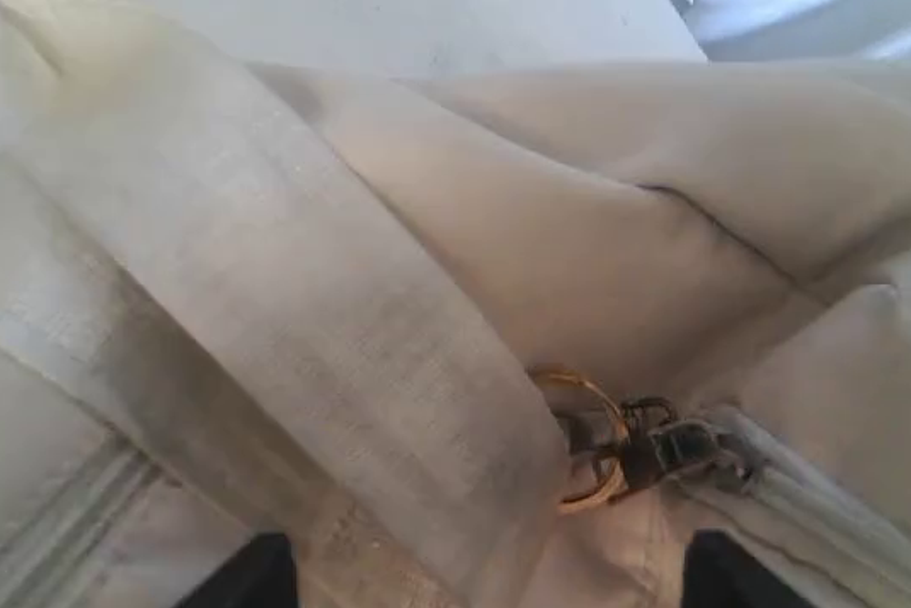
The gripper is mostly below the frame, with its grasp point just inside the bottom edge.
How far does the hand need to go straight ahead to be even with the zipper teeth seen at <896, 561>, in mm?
22 mm
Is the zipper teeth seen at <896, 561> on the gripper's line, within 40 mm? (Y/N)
N
